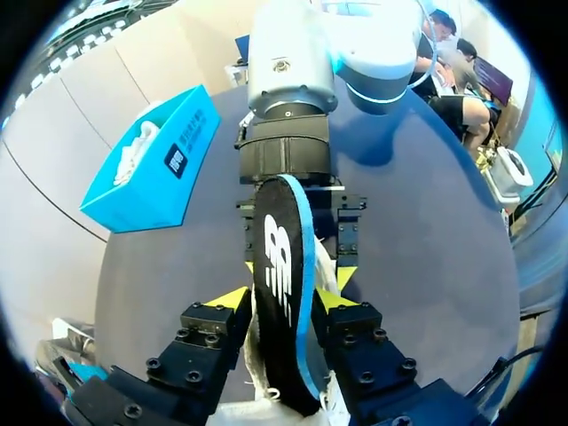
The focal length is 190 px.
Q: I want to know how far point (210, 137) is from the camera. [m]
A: 0.44 m
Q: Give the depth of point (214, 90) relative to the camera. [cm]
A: 189 cm
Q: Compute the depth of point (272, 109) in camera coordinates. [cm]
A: 16 cm
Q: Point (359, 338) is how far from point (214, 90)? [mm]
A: 2636 mm
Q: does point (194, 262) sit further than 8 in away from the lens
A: yes
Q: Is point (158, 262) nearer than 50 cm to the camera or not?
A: yes
